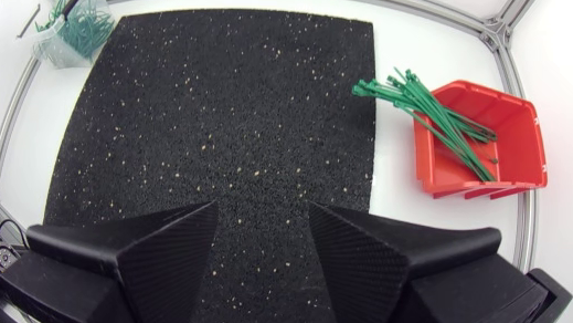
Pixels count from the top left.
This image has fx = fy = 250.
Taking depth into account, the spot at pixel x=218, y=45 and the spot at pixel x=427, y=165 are 0.40 meters apart.
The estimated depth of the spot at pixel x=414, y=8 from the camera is 0.44 meters.
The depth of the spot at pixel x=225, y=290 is 0.31 meters.
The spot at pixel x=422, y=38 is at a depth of 0.43 meters.
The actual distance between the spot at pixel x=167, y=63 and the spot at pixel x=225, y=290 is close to 0.40 meters.
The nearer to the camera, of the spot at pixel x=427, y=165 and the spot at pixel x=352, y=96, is the spot at pixel x=427, y=165.
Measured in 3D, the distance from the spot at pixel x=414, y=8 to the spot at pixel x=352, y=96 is 0.31 meters.
